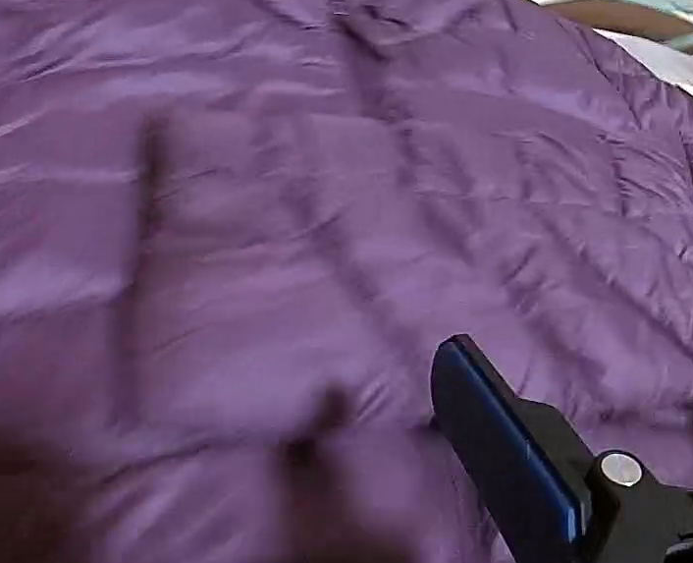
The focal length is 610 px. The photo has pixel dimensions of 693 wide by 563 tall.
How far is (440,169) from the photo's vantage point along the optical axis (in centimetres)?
25.0

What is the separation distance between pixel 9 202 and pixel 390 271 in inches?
5.21

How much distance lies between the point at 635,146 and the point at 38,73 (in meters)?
0.29

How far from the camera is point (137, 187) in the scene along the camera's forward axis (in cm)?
19.9

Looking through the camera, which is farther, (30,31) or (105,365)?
(30,31)

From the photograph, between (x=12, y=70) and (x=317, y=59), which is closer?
(x=12, y=70)

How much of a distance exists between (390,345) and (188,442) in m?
0.07

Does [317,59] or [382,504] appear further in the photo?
[317,59]

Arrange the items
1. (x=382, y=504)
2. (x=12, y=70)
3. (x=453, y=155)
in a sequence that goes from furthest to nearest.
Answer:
1. (x=453, y=155)
2. (x=12, y=70)
3. (x=382, y=504)

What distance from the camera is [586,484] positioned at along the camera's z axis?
0.260ft

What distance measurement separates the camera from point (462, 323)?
0.679 ft

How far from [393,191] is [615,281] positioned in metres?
0.10

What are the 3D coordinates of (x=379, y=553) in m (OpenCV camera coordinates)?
(0.012, 0.070, 0.146)

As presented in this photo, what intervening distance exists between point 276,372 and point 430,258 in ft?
0.26

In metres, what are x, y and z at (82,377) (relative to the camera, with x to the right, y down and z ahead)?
(-0.070, 0.028, 0.153)

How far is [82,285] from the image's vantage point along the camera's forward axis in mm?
171

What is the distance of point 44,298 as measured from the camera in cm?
16.4

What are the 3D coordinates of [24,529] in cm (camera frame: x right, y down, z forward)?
(-7.3, 6.4, 12.4)

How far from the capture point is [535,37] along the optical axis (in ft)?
1.04

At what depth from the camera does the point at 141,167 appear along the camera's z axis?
205 mm

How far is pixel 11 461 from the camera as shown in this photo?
13.3cm

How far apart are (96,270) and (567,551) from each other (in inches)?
6.04

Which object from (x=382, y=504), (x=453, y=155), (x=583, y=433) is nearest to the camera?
(x=382, y=504)
